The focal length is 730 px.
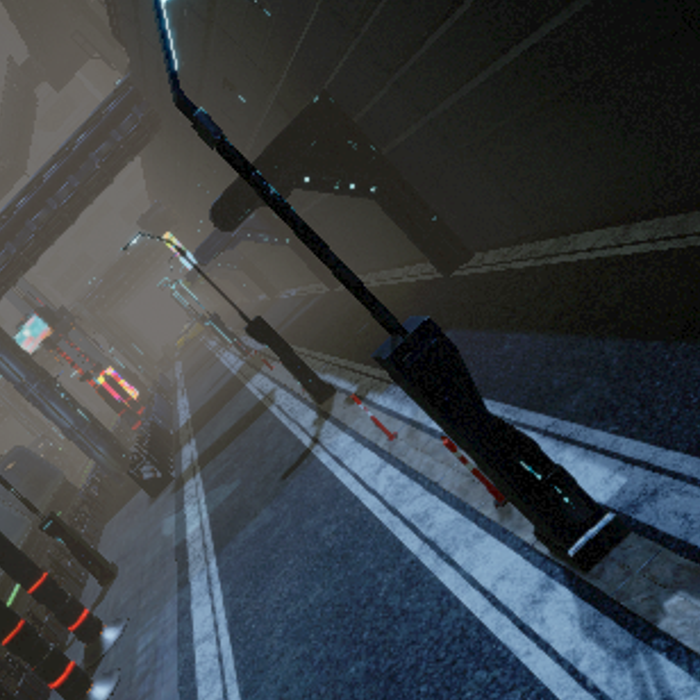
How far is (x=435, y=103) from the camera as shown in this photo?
45.2ft

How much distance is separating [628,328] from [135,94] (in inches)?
1077

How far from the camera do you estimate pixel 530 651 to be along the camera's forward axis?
6050 mm

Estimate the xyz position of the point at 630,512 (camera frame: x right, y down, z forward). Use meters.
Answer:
(2.34, 1.44, 6.74)

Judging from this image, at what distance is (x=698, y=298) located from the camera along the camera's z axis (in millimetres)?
8929

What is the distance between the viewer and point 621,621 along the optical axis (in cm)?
576

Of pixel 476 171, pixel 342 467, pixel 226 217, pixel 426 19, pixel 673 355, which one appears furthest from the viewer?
pixel 226 217

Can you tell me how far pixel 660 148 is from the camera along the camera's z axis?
10745 mm

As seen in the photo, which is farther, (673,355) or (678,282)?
(678,282)

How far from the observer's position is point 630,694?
5119 mm

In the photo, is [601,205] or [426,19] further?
[601,205]

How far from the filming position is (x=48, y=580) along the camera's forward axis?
13938 millimetres

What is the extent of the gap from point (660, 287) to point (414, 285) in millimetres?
10140

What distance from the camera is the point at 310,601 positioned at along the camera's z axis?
30.9 ft

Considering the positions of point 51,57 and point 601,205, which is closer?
point 601,205

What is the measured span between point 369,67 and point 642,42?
241 inches

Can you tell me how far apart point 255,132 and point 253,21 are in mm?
7727

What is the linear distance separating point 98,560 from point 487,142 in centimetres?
1367

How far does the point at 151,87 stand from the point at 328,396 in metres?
18.6

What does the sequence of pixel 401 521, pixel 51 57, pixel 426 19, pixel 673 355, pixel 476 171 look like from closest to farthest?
1. pixel 673 355
2. pixel 401 521
3. pixel 426 19
4. pixel 476 171
5. pixel 51 57

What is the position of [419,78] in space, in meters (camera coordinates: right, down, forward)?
(1.01, -4.47, 13.35)

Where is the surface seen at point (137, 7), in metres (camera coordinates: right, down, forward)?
(-6.62, -10.36, 22.75)

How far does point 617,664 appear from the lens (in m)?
5.40
